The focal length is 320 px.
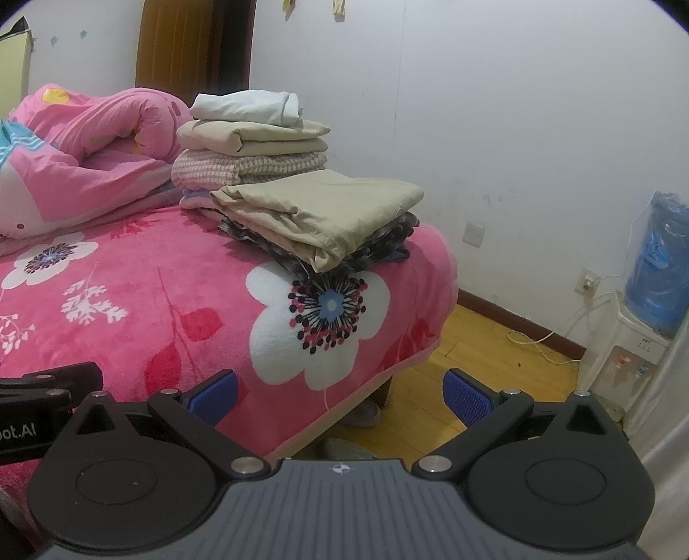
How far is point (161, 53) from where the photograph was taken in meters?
1.65

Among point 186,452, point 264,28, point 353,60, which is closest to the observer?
point 186,452

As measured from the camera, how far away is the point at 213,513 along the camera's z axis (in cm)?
4.1

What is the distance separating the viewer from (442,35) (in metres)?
0.95

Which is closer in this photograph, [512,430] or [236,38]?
[512,430]

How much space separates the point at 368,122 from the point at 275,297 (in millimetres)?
1280

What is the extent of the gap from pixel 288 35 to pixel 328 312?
188.9cm

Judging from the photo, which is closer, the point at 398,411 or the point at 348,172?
the point at 398,411

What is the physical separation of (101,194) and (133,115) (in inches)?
7.97

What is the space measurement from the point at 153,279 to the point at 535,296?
1.26 metres

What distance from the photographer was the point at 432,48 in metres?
1.01

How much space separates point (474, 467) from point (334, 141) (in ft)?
5.50

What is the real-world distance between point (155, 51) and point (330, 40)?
1478 mm

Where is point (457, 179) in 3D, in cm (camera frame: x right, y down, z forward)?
(47.4, -46.9, 118.7)

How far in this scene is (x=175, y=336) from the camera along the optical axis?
0.30m

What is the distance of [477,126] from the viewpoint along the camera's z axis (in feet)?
3.42

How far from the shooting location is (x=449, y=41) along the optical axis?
3.112 feet

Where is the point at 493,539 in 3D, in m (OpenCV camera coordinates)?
(0.023, 0.037, 0.034)

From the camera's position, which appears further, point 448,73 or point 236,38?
point 236,38

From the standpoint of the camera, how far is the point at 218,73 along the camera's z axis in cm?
226.3

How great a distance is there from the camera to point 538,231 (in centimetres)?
103.4

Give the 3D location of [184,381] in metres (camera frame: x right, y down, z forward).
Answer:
(-0.156, 0.085, 0.286)

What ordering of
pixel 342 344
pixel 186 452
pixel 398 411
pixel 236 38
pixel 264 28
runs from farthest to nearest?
pixel 236 38 → pixel 264 28 → pixel 398 411 → pixel 342 344 → pixel 186 452
